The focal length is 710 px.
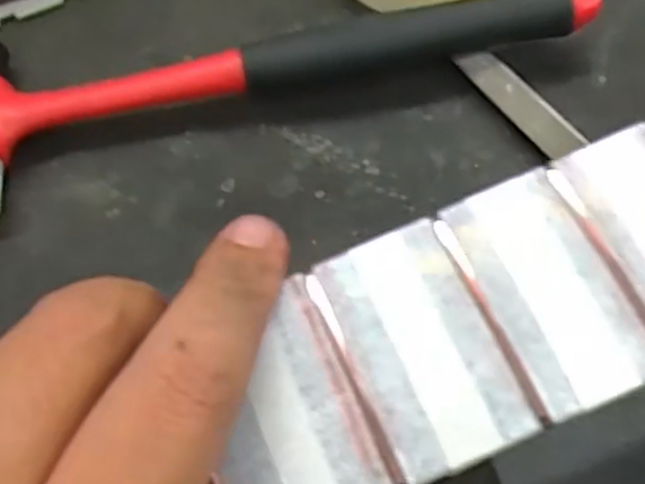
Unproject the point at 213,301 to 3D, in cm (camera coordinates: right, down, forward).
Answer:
(-1.9, 1.1, 12.9)

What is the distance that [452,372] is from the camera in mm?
133

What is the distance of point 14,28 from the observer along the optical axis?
0.32 m

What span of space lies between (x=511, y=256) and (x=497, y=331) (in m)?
0.02

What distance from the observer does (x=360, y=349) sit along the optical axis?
0.14 metres

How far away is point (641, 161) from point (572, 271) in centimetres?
3.0

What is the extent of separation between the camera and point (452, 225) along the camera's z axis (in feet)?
0.48

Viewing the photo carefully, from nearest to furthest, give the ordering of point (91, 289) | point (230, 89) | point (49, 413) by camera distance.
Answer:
point (49, 413), point (91, 289), point (230, 89)

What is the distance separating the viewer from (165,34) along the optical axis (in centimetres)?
32.2

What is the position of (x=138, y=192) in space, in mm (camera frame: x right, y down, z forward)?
(-71, -19, 284)

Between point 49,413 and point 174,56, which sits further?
point 174,56

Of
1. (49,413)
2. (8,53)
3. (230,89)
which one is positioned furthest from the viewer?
(8,53)

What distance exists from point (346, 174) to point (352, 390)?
0.15 metres

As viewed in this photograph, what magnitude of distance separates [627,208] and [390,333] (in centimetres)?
5.5

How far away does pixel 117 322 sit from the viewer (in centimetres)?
13.1

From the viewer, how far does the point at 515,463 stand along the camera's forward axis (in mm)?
224

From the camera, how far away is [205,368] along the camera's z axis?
0.12m

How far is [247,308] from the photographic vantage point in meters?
0.13

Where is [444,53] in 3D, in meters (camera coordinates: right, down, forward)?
(0.050, -0.077, 0.287)

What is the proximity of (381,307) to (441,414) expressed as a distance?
0.078 feet

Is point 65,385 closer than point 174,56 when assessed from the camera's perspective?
Yes

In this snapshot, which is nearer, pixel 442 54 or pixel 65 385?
pixel 65 385

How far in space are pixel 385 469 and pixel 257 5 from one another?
247mm
